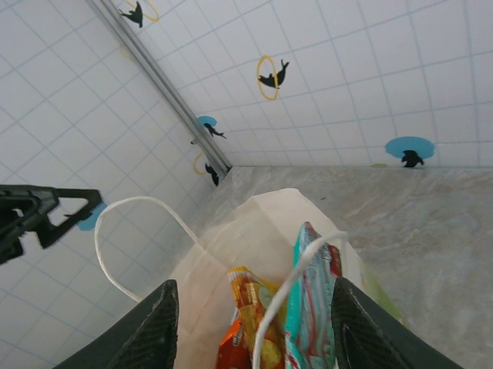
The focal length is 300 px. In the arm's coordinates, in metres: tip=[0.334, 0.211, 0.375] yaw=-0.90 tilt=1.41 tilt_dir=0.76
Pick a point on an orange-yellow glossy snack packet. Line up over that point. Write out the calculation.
Orange-yellow glossy snack packet: pixel (254, 292)
Going straight down, the gripper lands: below the image
Gap right in the image ≈ -0.063 m
Gap up in the image ≈ 0.085 m
Image right, in the arm's axes = (cos(yaw), sin(yaw)) = (cos(-0.90), sin(-0.90)) = (0.622, -0.783)
Image up, in the arm's axes = (-sin(yaw), cos(yaw)) = (0.783, 0.622)
Move = gap right × image right + gap up × image up = -0.063 × (0.622, -0.783) + 0.085 × (0.783, 0.622) = (0.027, 0.102) m
Target = tip + move = (0.334, 0.211) + (0.027, 0.102) = (0.361, 0.313) m
Distance to move = √(0.027² + 0.102²) = 0.106 m
Lined up before moving (within 0.02 m)? 0.106 ≥ 0.02, so no
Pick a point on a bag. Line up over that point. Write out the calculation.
Bag: pixel (256, 237)
Going straight down, the gripper lands: below the image
Gap right in the image ≈ -0.079 m
Gap up in the image ≈ 0.176 m
Image right, in the arm's axes = (cos(yaw), sin(yaw)) = (cos(-0.90), sin(-0.90)) = (0.622, -0.783)
Image up, in the arm's axes = (-sin(yaw), cos(yaw)) = (0.783, 0.622)
Move = gap right × image right + gap up × image up = -0.079 × (0.622, -0.783) + 0.176 × (0.783, 0.622) = (0.089, 0.171) m
Target = tip + move = (0.334, 0.211) + (0.089, 0.171) = (0.423, 0.382) m
Distance to move = √(0.089² + 0.171²) = 0.193 m
Lined up before moving (within 0.02 m)? 0.193 ≥ 0.02, so no
